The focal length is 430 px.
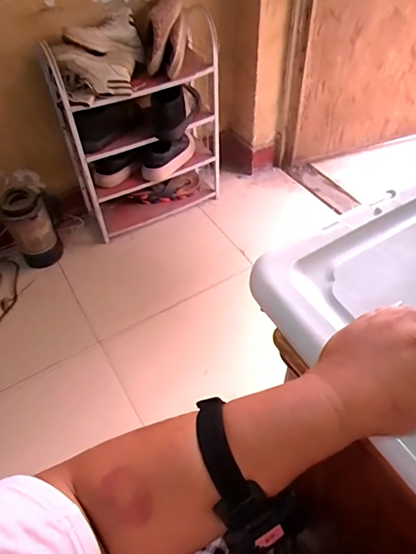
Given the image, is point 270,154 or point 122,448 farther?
point 270,154

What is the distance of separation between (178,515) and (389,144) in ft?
6.51

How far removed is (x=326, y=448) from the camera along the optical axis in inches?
12.12

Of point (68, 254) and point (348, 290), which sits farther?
point (68, 254)

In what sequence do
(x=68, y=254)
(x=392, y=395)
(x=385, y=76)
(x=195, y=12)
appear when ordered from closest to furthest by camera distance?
(x=392, y=395) → (x=195, y=12) → (x=68, y=254) → (x=385, y=76)

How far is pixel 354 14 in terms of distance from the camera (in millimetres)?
1487

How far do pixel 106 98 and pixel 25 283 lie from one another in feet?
2.12

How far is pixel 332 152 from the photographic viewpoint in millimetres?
1868

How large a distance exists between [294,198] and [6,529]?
1604 millimetres

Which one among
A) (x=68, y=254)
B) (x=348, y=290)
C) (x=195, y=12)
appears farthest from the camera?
(x=68, y=254)

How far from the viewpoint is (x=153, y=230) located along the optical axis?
1618 millimetres

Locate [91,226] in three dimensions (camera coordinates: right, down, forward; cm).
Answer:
(-43.0, -18.7, 157.0)

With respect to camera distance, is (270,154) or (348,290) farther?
(270,154)

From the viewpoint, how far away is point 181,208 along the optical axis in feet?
5.39

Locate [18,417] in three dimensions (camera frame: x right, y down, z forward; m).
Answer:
(-0.535, 0.396, 1.189)

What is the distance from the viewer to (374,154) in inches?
75.09

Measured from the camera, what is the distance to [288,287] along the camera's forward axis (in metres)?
0.43

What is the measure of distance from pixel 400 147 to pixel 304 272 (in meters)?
1.79

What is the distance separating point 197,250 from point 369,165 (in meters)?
0.85

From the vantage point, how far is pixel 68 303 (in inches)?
56.66

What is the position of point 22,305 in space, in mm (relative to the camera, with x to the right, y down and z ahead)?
(-607, 93, 1382)

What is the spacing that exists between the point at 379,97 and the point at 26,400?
171.0cm

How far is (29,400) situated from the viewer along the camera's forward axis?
1.21 metres
